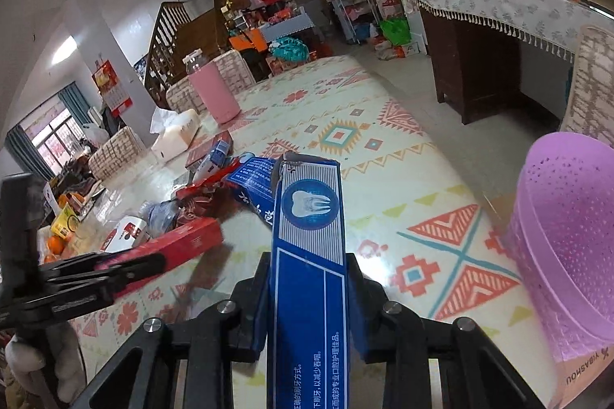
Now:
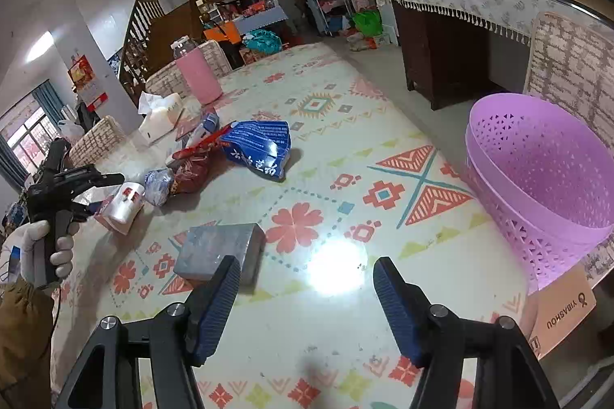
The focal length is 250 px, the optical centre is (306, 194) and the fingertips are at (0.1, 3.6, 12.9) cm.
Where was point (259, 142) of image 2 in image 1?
[269, 188]
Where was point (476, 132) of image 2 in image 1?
[527, 183]
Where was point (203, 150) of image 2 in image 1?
[208, 190]
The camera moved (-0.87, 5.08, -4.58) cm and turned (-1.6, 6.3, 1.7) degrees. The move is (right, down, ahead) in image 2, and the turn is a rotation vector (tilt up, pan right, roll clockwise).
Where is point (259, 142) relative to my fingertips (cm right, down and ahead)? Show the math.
Match in image 1: (269, 188)
Lens distortion: small
With the camera's turn undone = (269, 188) rotated by (1.6, -6.3, -1.7) degrees = (240, 182)
Disparity in y = 182 - 142 = 40 px
Pixels from centre = 182 - 194 = -12 px
Depth = (focal length · move down - pixels from centre · move ahead) / disparity = (250 · 5.08 - (-12) · (-4.58)) / 40 = (1270 - 54.96) / 40 = 1215.04 / 40 = 30.4 cm
Right of the camera ≈ -5.9 cm
Down from the camera ≈ -6.4 cm
Offset = (right, down, depth) - fingertips = (-5.9, -6.4, 30.4) - (0.1, 3.6, 12.9) = (-6.0, -10.0, 17.5) cm
Between the fingers? no
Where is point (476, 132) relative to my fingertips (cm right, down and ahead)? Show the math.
Match in image 1: (527, 183)
Lens distortion: too large to triangulate
Estimated depth ≈ 23.3 cm
Right of the camera ≈ 19.6 cm
Down from the camera ≈ -7.1 cm
Offset = (right, down, depth) - fingertips = (19.6, -7.1, 23.3) - (0.1, 3.6, 12.9) = (19.5, -10.7, 10.4) cm
Between the fingers? no
